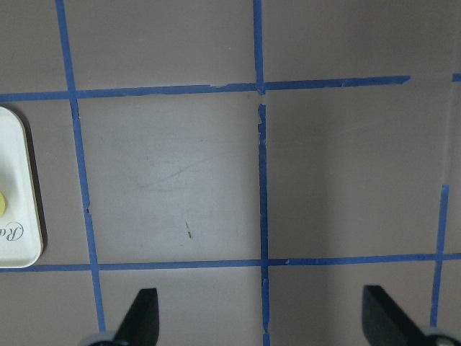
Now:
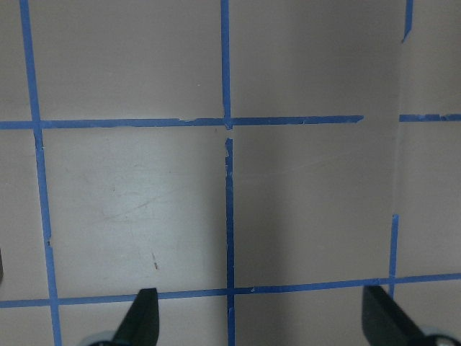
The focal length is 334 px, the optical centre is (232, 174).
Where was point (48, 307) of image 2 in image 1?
[89, 272]
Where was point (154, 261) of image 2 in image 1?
[188, 230]
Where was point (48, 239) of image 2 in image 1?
[87, 207]
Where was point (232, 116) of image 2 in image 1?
[265, 80]
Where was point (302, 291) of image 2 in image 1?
[339, 265]
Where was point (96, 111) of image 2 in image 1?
[128, 79]
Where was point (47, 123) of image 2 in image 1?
[82, 93]
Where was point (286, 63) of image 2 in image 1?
[323, 20]
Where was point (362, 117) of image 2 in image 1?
[409, 77]
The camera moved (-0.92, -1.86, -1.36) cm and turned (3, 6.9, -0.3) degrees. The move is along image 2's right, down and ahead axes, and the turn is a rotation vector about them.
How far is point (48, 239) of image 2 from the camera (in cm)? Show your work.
Match in image 1: (87, 207)
Lens distortion: small
With the camera's turn undone = (87, 207) rotated by (-3, -6.9, 0.3) degrees = (35, 227)
Shift in x = 35 - 48 = -13 px
Pixels from centre = 35 - 232 = -197 px
Depth = (focal length · move right - pixels from centre · move ahead) / shift = (334 · (-0.92) - (-197) · (-1.36)) / (-13) = (-307.28 - 267.92) / (-13) = -575.2 / (-13) = 44.2 cm
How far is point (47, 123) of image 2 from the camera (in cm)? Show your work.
Match in image 1: (82, 93)
Lens distortion: small
With the camera's turn undone = (82, 93) rotated by (-3, -6.9, 0.3) degrees = (33, 106)
Shift in y = 106 - 123 = -17 px
Pixels from centre = 106 - 174 = -68 px
Depth = (focal length · move down - pixels from centre · move ahead) / shift = (334 · (-1.86) - (-68) · (-1.36)) / (-17) = (-621.24 - 92.48) / (-17) = -713.72 / (-17) = 42.0 cm
